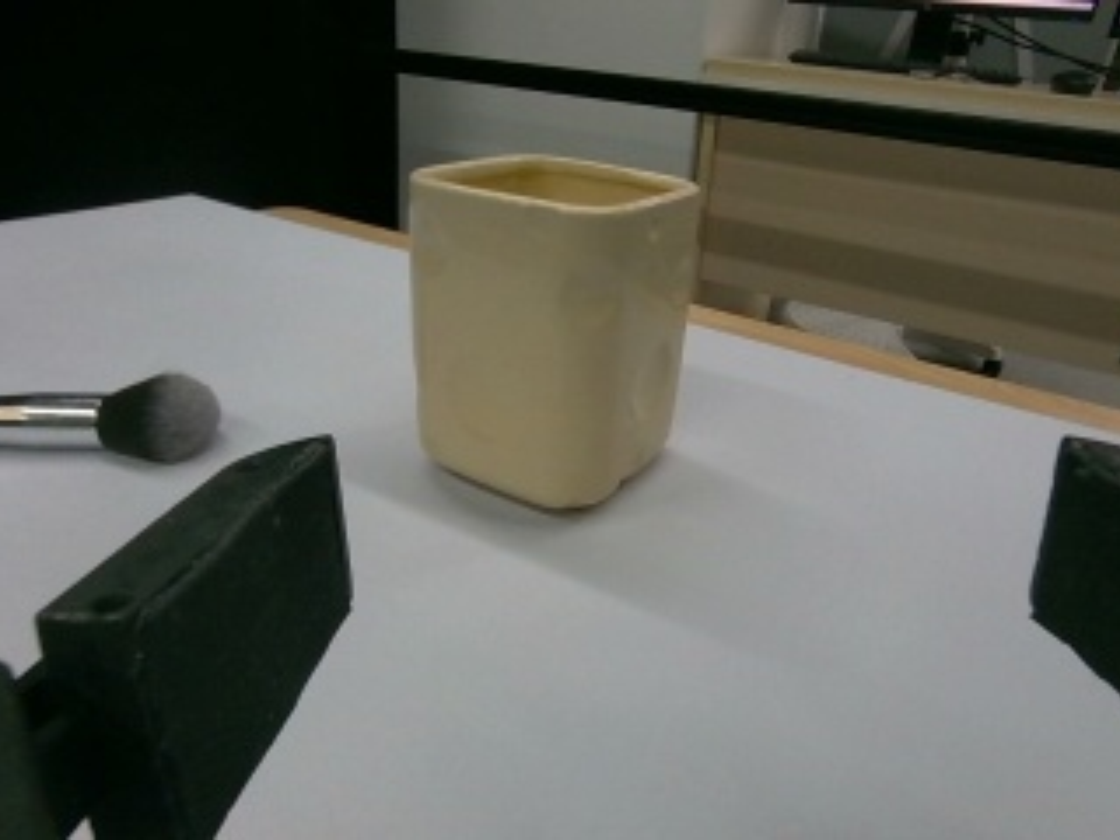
<question>Sliding a ruler held flat across the picture from its bottom edge upward, which of the silver ferrule or the cup does the ruler reach first?</question>
<answer>The silver ferrule</answer>
<question>If you stood where the camera is, facing the same way, which way, left or right, would you turn your head to look straight at the silver ferrule?</question>
<answer>Left</answer>
<question>Filling the blank in 'the silver ferrule is to the ___ of the cup', which word makes it true, right or left?</question>
<answer>Left</answer>
